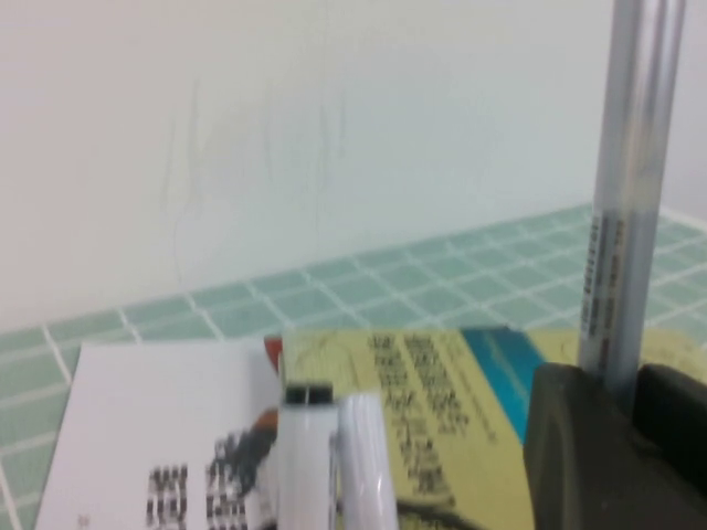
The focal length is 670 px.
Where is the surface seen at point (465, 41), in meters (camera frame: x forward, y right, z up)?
(0.534, 0.094, 0.184)

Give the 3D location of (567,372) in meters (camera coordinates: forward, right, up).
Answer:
(0.110, 0.036, -0.016)

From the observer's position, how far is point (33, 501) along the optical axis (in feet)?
0.998

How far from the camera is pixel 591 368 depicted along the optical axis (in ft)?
0.366

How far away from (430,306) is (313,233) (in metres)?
0.111

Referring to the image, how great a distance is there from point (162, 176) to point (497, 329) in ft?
0.789

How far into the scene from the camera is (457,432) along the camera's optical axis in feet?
1.095

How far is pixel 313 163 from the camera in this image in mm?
504

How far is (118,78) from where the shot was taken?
16.02 inches

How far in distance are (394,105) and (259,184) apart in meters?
0.126

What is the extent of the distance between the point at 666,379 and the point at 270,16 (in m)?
0.396

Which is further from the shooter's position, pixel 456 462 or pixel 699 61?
pixel 699 61

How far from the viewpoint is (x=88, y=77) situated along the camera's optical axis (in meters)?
0.398

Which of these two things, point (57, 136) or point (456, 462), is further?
point (57, 136)

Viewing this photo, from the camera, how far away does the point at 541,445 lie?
0.346 ft

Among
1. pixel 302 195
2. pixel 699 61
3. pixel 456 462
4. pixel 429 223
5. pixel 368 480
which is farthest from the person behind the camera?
pixel 699 61

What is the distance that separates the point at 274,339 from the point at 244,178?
0.406 ft

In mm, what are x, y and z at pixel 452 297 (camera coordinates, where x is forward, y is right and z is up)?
(505, 80, -19)

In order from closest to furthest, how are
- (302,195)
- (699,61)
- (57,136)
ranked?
1. (57,136)
2. (302,195)
3. (699,61)

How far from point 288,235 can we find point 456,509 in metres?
0.279

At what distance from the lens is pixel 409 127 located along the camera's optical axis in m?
0.539

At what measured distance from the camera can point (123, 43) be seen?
0.401 metres

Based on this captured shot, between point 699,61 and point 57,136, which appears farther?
point 699,61
